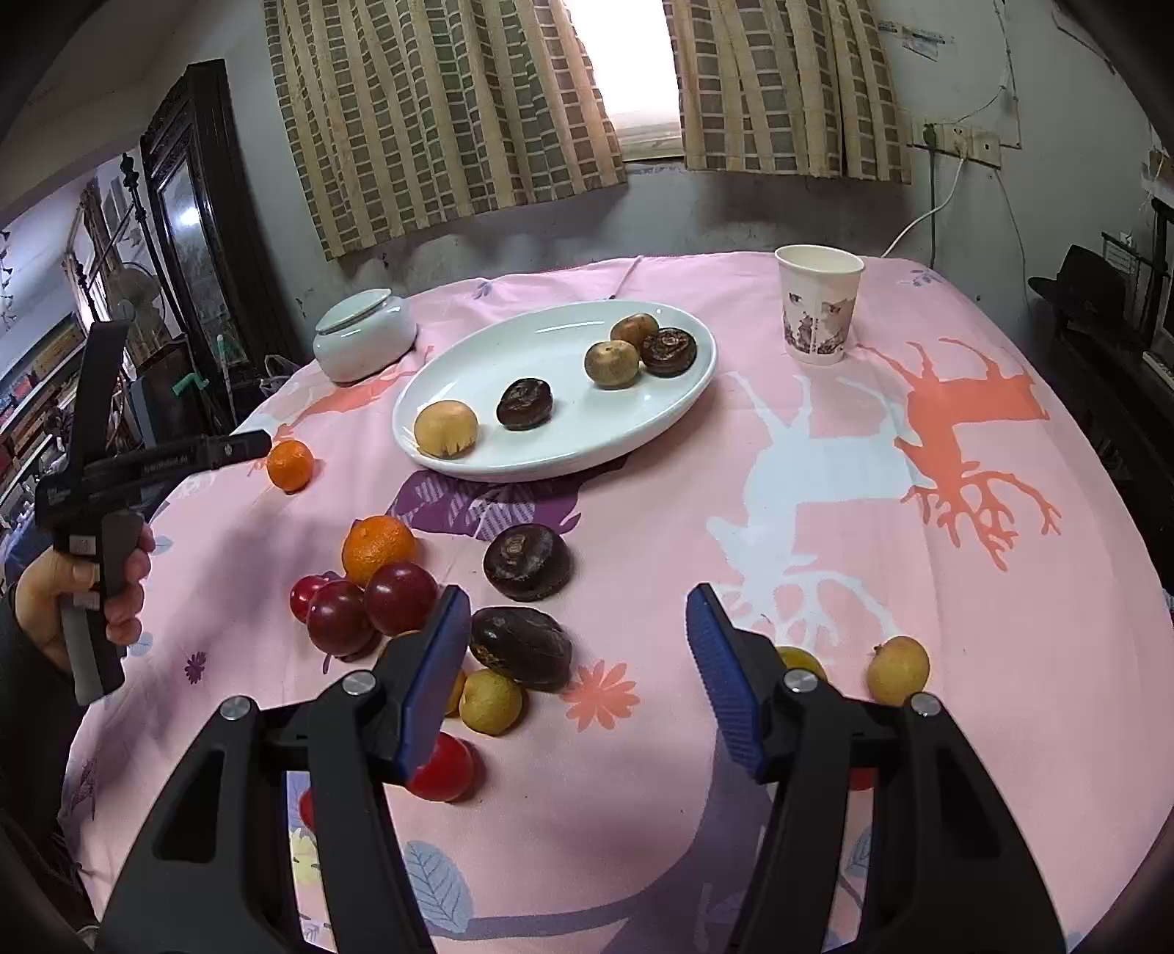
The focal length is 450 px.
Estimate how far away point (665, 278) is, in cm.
49.8
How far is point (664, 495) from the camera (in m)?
0.25
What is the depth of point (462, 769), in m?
0.14
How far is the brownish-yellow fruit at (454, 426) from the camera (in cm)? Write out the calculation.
Physical span ~ 4.6 cm
Edge pixels: (414, 437), (477, 421)
Span in the image = sqrt((477 - 414)**2 + (437 - 421)**2) = 65 px
Distance from the camera = focal length * physical span / span in the image = 450 * 4.6 / 65 = 31.8 cm
